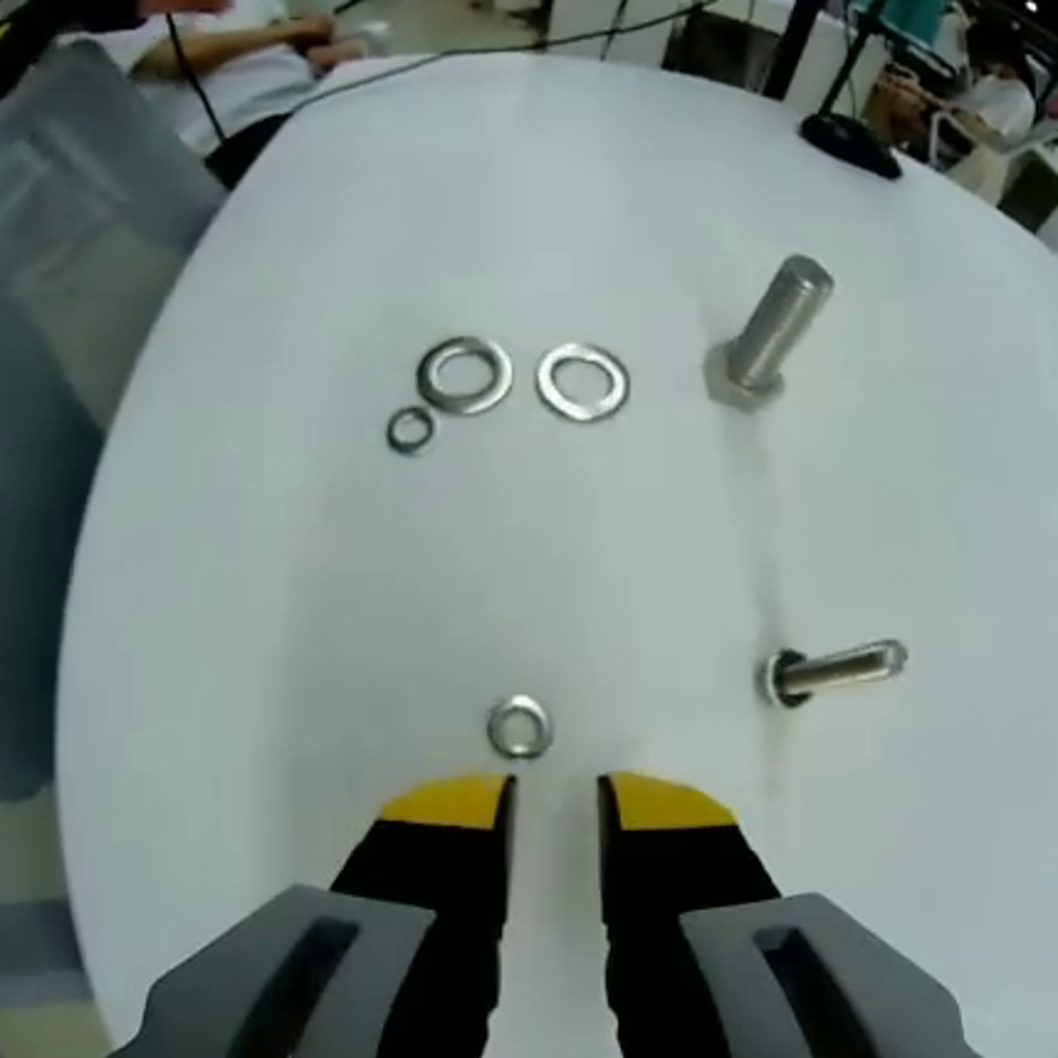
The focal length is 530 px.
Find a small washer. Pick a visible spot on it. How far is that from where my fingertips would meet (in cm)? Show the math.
Where the fingertips would meet: at (554, 785), depth ≈ 12.5 cm
Small washer: at (584, 411), depth ≈ 18.4 cm
Ahead = object depth − fingertip depth = 18.4 − 12.5 = 5.9 cm
Right of the fingertips ≈ 1.2 cm
Down from the fingertips ≈ -11.0 cm
Total distance = √(ahead² + right² + down²) = √(5.9² + 1.2² + (-11.0)²) = 12.5 cm
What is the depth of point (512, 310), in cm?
19.9
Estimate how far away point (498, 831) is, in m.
0.081
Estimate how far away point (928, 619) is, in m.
0.171
